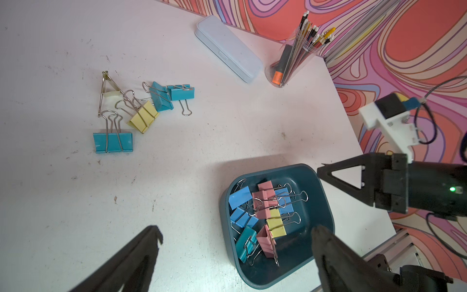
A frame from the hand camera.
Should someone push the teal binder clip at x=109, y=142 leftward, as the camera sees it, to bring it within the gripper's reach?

no

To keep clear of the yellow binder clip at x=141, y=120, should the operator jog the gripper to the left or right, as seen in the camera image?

right

